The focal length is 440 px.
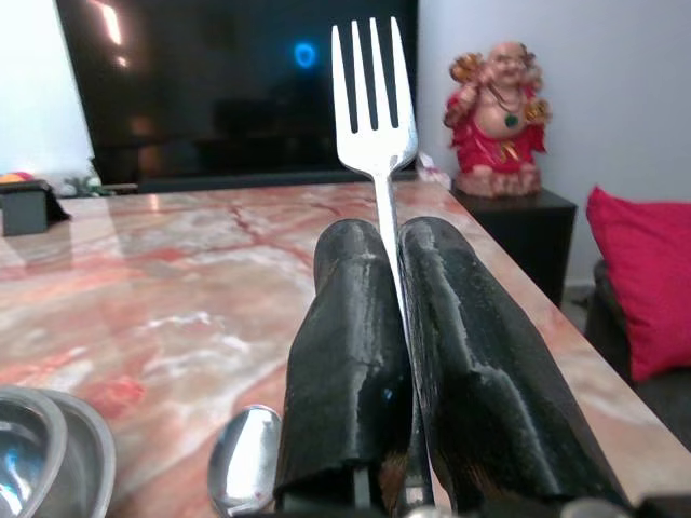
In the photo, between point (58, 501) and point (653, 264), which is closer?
point (58, 501)

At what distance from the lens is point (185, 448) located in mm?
252

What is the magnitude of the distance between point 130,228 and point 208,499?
561 mm

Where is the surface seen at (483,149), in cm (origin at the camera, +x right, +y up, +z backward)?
(46.6, 33.2, -140.6)

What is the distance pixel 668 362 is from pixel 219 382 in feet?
2.787

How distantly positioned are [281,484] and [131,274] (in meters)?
0.501

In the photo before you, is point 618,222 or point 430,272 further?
point 618,222

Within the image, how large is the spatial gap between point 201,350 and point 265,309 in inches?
2.98

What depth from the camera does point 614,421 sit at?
0.840ft

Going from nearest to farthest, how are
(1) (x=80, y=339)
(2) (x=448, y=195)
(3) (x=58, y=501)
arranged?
(3) (x=58, y=501) < (1) (x=80, y=339) < (2) (x=448, y=195)

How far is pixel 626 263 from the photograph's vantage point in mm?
834

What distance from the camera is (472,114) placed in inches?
54.46

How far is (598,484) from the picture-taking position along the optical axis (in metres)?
0.054

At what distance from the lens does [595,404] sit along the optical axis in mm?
271

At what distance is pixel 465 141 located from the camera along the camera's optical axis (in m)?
1.416

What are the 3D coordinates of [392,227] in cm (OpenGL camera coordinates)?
(1.2, 0.6, -10.3)

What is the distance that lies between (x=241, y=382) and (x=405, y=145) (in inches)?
9.46

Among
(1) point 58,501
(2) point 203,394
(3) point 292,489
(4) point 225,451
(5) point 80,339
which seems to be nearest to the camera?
(3) point 292,489

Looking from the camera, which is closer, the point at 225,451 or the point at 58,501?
the point at 58,501

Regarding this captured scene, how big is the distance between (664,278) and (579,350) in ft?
2.091

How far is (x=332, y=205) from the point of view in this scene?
74.8 cm

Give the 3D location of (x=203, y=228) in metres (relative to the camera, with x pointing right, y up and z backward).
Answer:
(-0.210, 0.035, -0.660)

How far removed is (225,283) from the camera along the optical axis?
1.523ft
